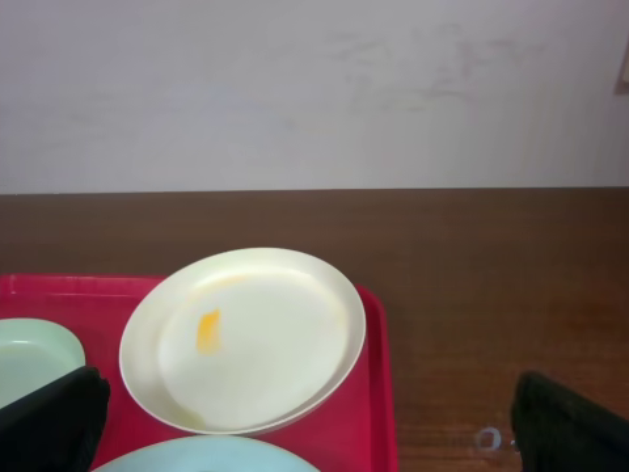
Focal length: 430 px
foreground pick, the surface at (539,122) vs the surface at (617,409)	surface at (617,409)
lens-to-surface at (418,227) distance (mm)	517
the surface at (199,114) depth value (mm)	594
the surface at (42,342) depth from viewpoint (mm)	346
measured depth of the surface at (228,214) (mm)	572
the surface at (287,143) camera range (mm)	604
